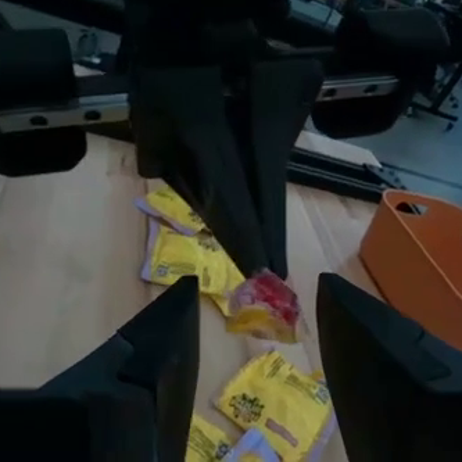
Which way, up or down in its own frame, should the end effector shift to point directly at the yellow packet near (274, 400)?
down
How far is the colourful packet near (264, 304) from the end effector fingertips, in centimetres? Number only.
1.5
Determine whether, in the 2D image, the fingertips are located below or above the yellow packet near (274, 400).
above
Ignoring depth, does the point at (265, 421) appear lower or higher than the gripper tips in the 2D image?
lower
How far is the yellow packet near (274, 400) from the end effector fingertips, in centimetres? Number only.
24.6
